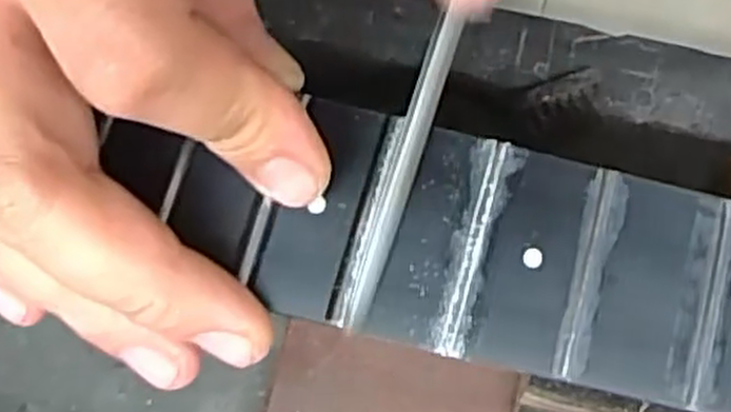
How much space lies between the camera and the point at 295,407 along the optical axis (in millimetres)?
276

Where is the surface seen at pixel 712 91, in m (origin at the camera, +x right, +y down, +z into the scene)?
(0.141, -0.047, 0.317)

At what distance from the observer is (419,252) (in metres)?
0.179

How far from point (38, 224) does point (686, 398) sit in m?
0.130

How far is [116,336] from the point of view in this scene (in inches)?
7.20

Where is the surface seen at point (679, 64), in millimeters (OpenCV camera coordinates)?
(129, -58, 322)

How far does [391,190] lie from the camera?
17.8 cm

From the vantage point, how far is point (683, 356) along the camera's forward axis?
0.163 m

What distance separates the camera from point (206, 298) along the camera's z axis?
0.557 feet

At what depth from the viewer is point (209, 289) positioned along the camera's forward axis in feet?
0.559

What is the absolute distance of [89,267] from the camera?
0.528 ft

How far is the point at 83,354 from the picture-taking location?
31.8 cm

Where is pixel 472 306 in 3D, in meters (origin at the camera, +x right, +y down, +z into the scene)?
(0.024, 0.022, 0.173)

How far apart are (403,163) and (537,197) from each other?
3.1cm

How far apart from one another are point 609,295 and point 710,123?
0.573ft
